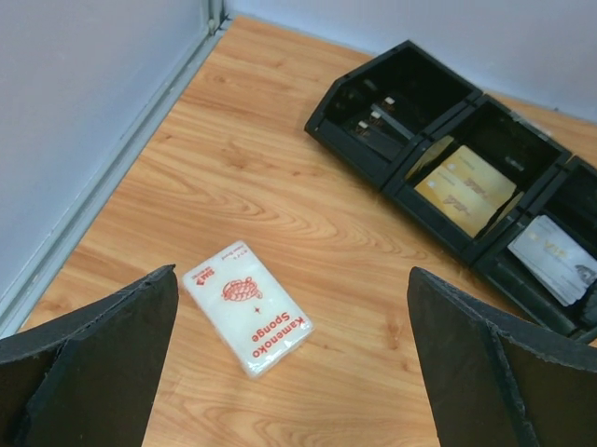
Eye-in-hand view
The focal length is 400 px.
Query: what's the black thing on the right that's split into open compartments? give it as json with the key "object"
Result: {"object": "row of storage bins"}
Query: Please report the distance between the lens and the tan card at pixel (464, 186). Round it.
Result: Roughly 49 cm.
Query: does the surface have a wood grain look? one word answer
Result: yes
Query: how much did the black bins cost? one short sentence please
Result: i can't tell the price of the bins from a photo.
